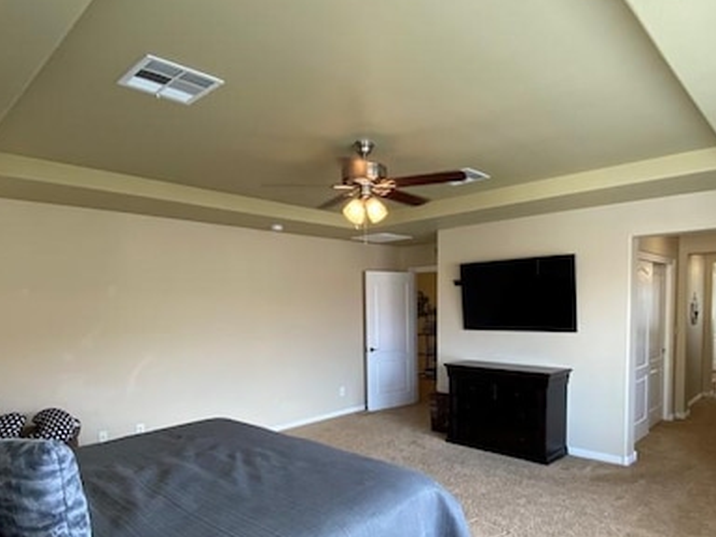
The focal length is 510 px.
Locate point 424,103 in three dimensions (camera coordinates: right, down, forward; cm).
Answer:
(35, -83, 278)

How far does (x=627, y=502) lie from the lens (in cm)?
348

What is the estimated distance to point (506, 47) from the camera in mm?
2239

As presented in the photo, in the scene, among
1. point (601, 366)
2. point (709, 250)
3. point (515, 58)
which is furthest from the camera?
point (709, 250)

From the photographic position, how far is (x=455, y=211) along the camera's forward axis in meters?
5.01

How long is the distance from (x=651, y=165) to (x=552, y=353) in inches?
77.3

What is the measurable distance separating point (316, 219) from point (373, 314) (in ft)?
6.49

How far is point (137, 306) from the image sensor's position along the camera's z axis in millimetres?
4859

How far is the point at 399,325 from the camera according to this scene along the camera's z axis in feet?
24.0

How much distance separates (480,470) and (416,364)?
3.34 meters

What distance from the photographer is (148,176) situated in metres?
4.17

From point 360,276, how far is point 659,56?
4.97m

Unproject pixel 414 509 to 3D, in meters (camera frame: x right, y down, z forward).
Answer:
(0.23, 0.98, 1.95)

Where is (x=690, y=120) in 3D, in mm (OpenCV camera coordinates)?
(1902, -823, 3018)

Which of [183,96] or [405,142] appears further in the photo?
[405,142]

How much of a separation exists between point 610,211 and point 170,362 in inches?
173

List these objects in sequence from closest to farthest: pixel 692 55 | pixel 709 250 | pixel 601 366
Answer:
pixel 692 55 < pixel 601 366 < pixel 709 250

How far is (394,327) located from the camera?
7.22m

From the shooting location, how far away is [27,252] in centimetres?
427

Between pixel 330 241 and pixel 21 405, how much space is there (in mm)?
3775

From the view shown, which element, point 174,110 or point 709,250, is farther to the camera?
point 709,250

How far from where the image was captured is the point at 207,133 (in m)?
3.21

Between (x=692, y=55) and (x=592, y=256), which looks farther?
(x=592, y=256)
